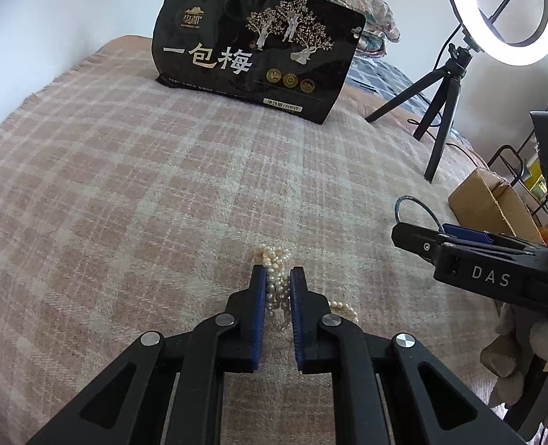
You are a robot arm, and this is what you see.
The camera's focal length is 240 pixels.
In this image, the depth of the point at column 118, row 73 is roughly 24 cm.
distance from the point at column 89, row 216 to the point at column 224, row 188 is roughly 10 cm
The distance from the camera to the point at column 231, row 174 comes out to 18 cm.
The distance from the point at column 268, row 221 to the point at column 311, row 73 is 18 cm.
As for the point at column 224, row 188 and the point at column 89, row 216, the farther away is the point at column 224, row 188.
